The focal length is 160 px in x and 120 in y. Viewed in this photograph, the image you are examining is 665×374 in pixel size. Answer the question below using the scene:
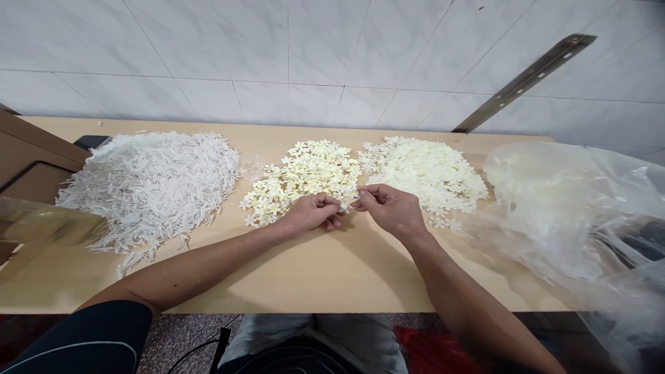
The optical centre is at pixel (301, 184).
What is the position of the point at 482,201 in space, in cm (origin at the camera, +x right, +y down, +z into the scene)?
(46.0, 5.8, 41.6)

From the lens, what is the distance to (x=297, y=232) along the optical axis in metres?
0.277

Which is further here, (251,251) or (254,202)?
(254,202)

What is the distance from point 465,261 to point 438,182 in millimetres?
227

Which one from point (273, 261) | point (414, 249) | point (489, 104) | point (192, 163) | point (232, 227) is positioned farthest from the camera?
point (489, 104)

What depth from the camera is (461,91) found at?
461mm

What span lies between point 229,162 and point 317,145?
0.254 metres

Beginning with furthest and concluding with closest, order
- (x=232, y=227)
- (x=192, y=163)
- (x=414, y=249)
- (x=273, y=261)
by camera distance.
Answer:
(x=192, y=163)
(x=232, y=227)
(x=273, y=261)
(x=414, y=249)

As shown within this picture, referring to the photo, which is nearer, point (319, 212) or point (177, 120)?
point (319, 212)

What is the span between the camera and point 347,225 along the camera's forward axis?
352mm

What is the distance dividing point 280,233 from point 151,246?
25.4cm

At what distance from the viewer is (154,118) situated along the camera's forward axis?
56.7 cm

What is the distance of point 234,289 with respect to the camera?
27.2 cm

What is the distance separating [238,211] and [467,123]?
82.0cm

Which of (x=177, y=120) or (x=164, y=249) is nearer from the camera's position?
(x=164, y=249)

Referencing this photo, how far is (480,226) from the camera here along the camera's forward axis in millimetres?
360

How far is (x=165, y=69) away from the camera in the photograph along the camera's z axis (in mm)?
403

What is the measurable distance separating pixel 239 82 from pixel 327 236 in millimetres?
561

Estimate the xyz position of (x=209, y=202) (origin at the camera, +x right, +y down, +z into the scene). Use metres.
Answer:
(-0.203, 0.052, 0.359)

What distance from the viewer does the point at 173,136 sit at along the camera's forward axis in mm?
454

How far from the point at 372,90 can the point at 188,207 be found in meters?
0.607

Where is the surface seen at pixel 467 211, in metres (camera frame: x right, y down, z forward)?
(0.390, 0.084, 0.386)

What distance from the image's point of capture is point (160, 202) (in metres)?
0.321
